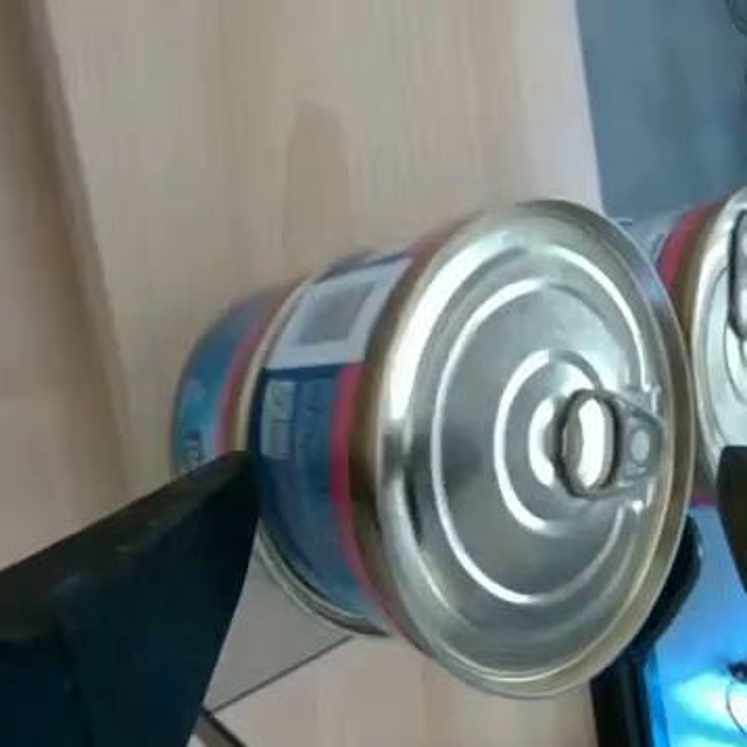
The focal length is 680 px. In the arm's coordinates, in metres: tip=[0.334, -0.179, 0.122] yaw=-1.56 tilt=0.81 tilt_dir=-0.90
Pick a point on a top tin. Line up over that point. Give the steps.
Top tin: pixel (466, 426)
Spot straight below the gripper: (478, 493)
Error right in the image ≈ -0.004 m
Error up in the image ≈ 0.011 m
Image right, in the arm's axes = (cos(yaw), sin(yaw)) = (cos(-1.56), sin(-1.56)) = (0.011, -1.000)
Image up, in the arm's axes = (-sin(yaw), cos(yaw)) = (1.000, 0.011)
Move = error right × image right + error up × image up = -0.004 × (0.011, -1.000) + 0.011 × (1.000, 0.011) = (0.011, 0.004) m
New position = tip + move = (0.334, -0.179) + (0.011, 0.004) = (0.345, -0.175) m
Distance to move = √(0.011² + 0.004²) = 0.012 m
Lined up to begin with (within 0.02 m)? 0.012 < 0.02, so yes
